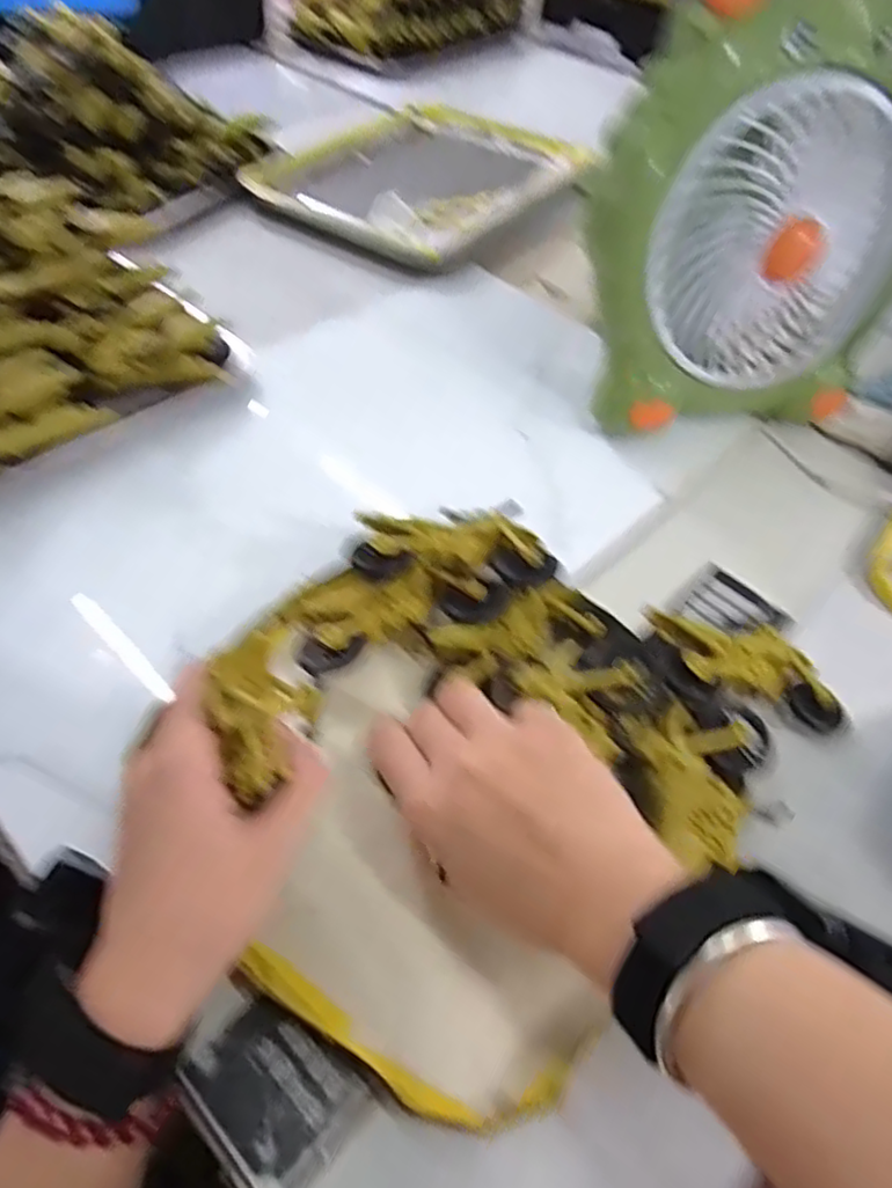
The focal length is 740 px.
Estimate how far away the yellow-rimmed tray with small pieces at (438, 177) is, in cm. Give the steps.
Opposite edges: (238, 179), (594, 155)
Real span ≈ 40.3 cm
Span in the image = sqrt((594 - 238)^2 + (179 - 155)^2) = 357 px
Depth = focal length * real span / span in the image = 740 * 40.3 / 357 = 83.5 cm
